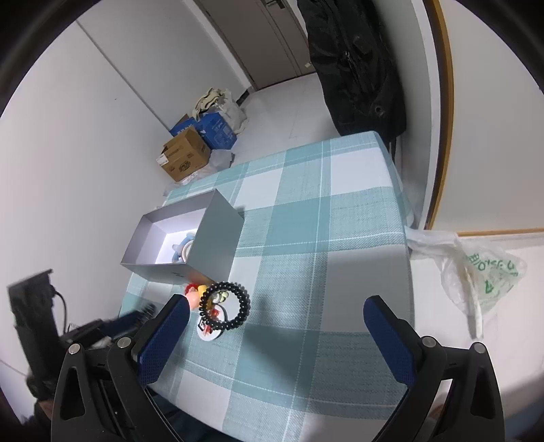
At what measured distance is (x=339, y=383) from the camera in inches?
4.97

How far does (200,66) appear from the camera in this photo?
1.387m

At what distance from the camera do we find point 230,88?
1.810 metres

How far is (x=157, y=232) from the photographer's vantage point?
330mm

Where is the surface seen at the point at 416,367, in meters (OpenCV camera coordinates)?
(0.048, 0.046, 0.050)

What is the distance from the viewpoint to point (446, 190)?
0.928 feet

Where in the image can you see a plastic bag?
(476, 272)

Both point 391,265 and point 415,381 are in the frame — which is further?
point 391,265

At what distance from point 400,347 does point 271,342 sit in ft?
0.426

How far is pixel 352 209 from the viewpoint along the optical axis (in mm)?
207

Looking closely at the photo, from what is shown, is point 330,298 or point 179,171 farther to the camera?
point 179,171

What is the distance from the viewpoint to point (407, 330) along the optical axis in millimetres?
68

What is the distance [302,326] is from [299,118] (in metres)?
1.397

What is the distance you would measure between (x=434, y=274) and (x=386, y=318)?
556 millimetres

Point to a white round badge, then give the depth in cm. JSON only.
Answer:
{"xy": [208, 335], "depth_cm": 19.2}

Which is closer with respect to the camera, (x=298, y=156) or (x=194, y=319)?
(x=194, y=319)

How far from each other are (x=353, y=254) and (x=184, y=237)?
0.845ft

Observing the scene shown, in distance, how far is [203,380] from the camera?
170 mm

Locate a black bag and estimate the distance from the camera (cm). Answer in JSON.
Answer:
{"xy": [357, 68], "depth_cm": 25.3}

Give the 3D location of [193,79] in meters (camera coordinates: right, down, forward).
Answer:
(-0.726, -1.358, 1.338)
